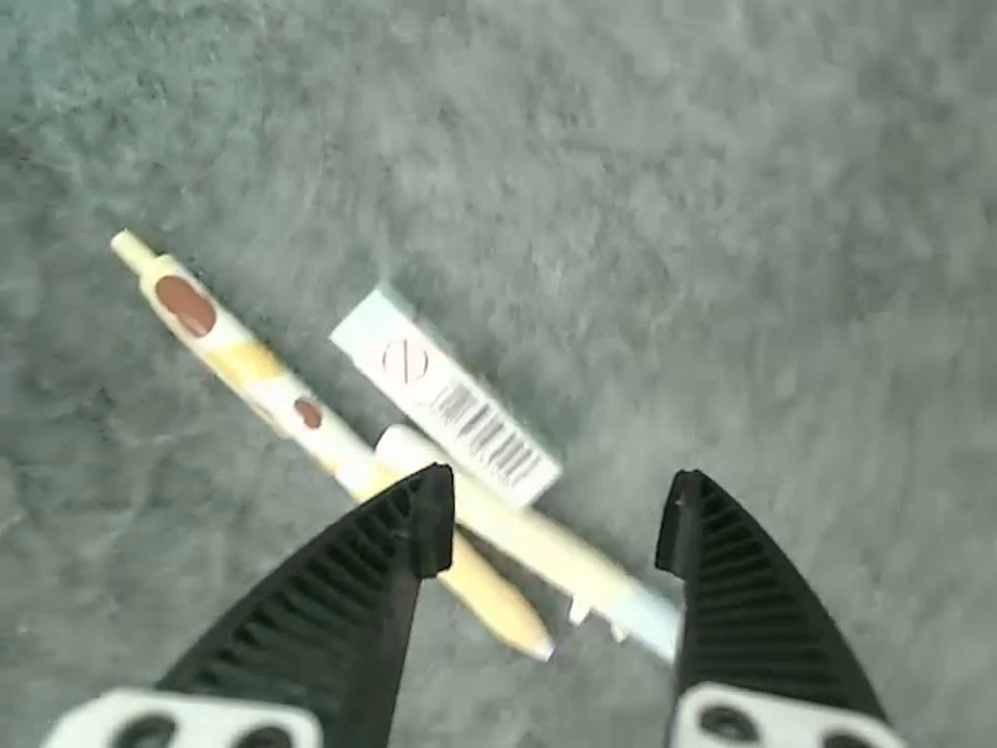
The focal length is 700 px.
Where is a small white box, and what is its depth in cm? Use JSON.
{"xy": [447, 399], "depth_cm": 16.8}
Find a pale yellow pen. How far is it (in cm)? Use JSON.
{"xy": [522, 538], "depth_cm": 17.6}
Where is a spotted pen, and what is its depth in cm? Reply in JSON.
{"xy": [256, 360], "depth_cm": 16.5}
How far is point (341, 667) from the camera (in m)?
0.08
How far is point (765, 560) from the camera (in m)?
0.10
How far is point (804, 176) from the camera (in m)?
0.17
